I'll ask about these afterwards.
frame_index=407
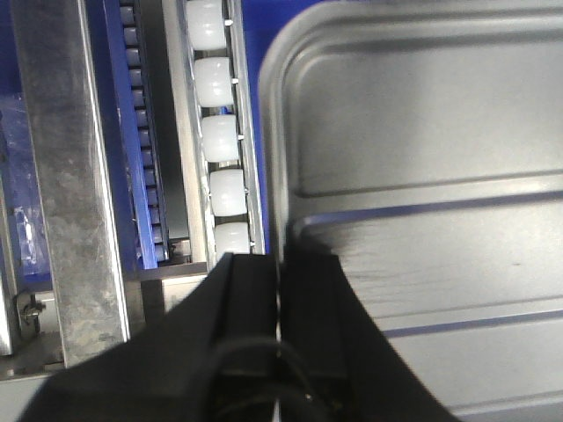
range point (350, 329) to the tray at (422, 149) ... 58 millimetres
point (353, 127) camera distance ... 113 millimetres
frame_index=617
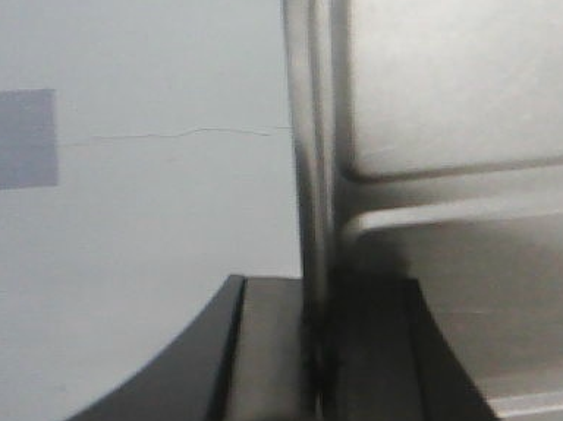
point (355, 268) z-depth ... 117 millimetres
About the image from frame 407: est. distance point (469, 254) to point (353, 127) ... 54 millimetres
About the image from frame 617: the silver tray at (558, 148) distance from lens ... 117 millimetres
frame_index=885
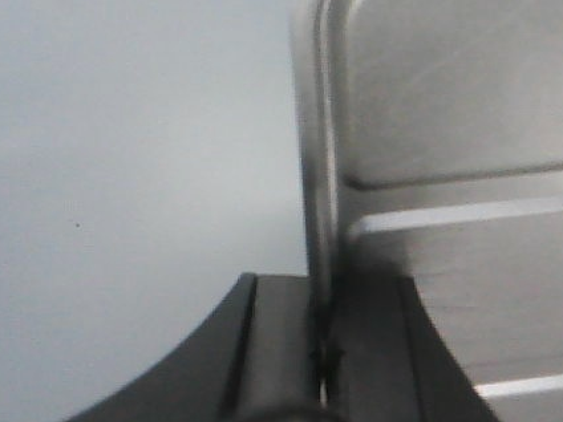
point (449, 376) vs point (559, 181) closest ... Point (449, 376)
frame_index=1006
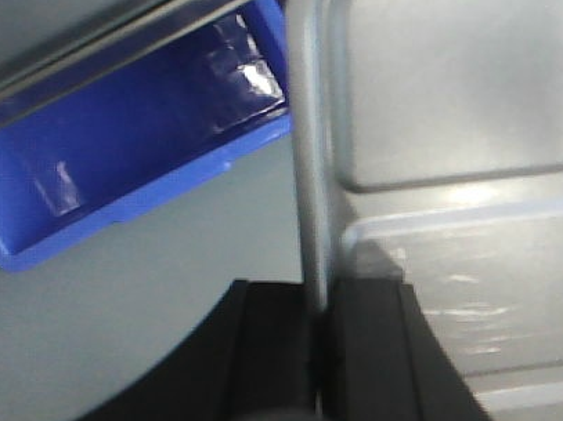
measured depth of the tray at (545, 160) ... 127 millimetres
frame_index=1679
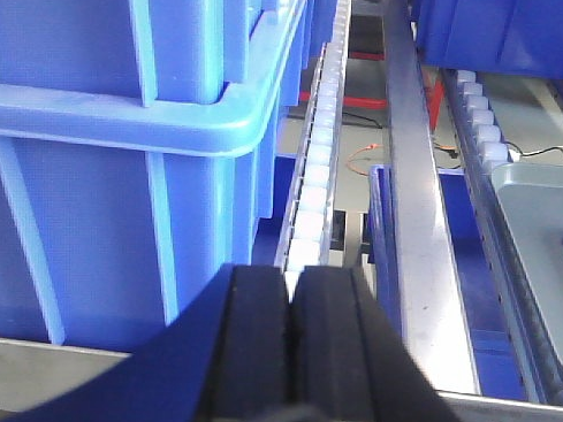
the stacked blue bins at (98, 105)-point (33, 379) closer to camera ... The stacked blue bins at (98, 105)
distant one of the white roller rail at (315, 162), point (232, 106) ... The white roller rail at (315, 162)
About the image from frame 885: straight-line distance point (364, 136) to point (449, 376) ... 41 millimetres
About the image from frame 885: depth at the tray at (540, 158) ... 113 millimetres
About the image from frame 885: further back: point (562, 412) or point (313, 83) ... Point (562, 412)
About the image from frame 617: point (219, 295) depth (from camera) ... 114 millimetres
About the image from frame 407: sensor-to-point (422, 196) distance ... 122 millimetres
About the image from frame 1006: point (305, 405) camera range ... 81 millimetres
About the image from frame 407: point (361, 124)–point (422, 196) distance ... 28 millimetres
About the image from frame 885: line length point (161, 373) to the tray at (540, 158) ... 74 millimetres
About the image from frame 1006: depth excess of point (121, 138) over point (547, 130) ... 730 millimetres
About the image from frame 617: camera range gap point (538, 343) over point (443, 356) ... 36 millimetres
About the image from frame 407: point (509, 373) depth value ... 139 millimetres
